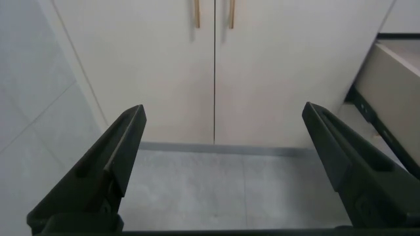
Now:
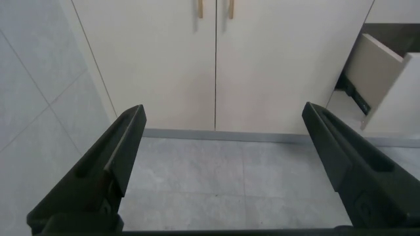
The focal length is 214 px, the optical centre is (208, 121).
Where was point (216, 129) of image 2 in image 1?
[215, 142]
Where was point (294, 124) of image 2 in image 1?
[299, 137]
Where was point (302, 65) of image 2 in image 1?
[309, 77]
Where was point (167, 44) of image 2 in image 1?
[161, 55]
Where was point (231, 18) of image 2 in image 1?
[231, 27]
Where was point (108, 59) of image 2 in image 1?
[98, 71]
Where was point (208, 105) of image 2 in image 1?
[207, 119]
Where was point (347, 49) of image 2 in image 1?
[359, 61]
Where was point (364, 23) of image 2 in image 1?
[379, 33]
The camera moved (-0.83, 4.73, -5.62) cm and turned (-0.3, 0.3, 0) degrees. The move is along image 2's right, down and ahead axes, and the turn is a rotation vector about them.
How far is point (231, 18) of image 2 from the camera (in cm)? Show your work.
Same point in image 1: (231, 27)
Lens distortion: small
With the camera's turn undone = (231, 27) rotated by (0.3, -0.3, 0) degrees = (230, 26)
Disparity in y = 26 − 18 = 8 px, too small to triangulate
Depth ≈ 56.8 cm
